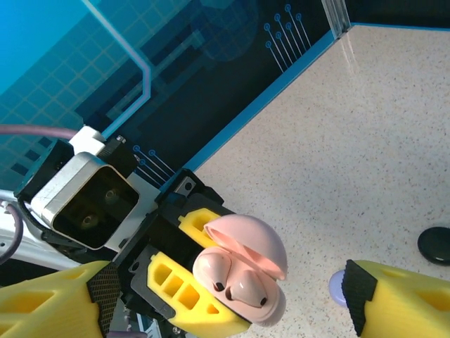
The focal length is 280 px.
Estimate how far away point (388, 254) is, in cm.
37.7
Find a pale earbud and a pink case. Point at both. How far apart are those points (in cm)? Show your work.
Pale earbud: at (247, 290), depth: about 12.3 cm
Pink case: at (252, 244), depth: about 12.0 cm
Offset across the image: about 2.2 cm
Depth offset = 12.3 - 12.0 = 0.3 cm
Straight-line distance = sqrt(offset across the image^2 + depth offset^2) = sqrt(2.2^2 + 0.3^2) = 2.2 cm
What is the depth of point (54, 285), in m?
0.07
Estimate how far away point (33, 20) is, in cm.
51.8
